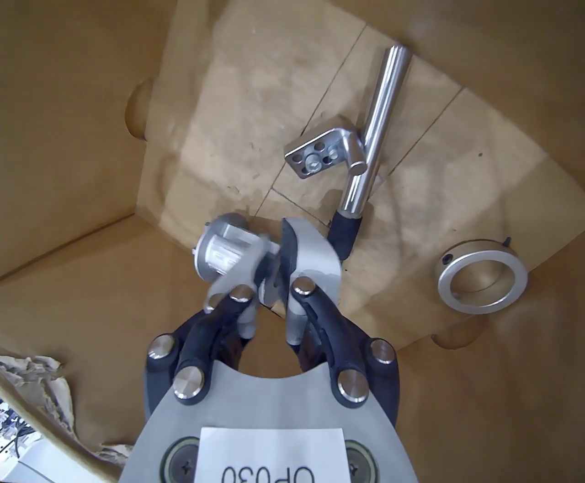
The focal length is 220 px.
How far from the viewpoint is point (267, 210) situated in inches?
7.04

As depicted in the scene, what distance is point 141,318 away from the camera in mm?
166

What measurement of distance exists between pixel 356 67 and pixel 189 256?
20.8cm

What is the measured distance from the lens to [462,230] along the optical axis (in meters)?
0.136

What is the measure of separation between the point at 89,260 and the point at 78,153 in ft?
0.284

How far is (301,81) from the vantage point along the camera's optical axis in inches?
5.10

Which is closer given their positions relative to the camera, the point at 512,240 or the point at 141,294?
the point at 512,240

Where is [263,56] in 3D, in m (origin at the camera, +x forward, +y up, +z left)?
(0.130, 0.110, 0.010)

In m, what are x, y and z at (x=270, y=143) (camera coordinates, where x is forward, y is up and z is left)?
(0.153, 0.065, 0.007)

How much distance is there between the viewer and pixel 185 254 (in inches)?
8.78

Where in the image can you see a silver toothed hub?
(219,254)

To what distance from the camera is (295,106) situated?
13.8 centimetres

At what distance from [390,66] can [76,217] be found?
23.5cm

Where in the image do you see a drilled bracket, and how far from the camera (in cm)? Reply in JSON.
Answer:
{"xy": [336, 139], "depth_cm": 12.2}

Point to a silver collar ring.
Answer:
[482,283]

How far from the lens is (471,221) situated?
13.2cm

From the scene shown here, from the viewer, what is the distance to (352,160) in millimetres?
113

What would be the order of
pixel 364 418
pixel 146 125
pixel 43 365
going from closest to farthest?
pixel 364 418
pixel 43 365
pixel 146 125

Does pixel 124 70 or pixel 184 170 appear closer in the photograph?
pixel 124 70

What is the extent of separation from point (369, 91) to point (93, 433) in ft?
0.812
